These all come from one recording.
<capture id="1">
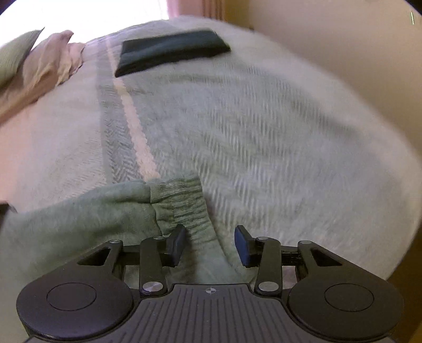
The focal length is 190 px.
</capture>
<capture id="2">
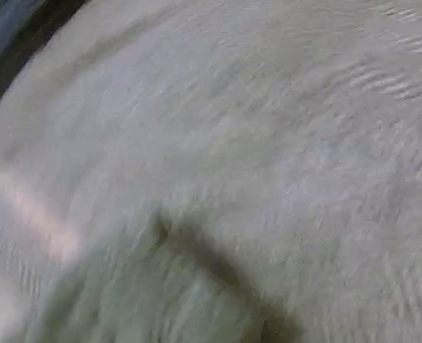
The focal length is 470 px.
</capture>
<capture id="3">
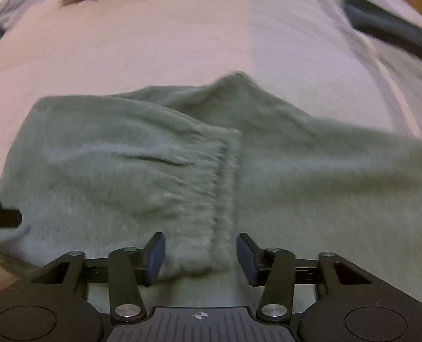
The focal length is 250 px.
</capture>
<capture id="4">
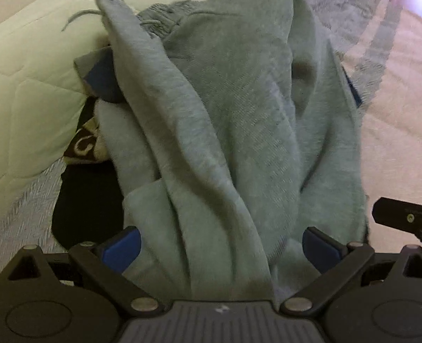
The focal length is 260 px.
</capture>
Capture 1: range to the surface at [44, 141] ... 28 centimetres
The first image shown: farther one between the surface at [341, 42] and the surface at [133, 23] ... The surface at [133, 23]
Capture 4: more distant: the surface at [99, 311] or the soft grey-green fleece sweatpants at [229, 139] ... The soft grey-green fleece sweatpants at [229, 139]
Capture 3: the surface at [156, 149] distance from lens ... 22 centimetres
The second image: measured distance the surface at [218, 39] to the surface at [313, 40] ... 8 centimetres
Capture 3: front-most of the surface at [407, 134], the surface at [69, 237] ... The surface at [69, 237]
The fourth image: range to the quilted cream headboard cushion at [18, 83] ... 29 centimetres
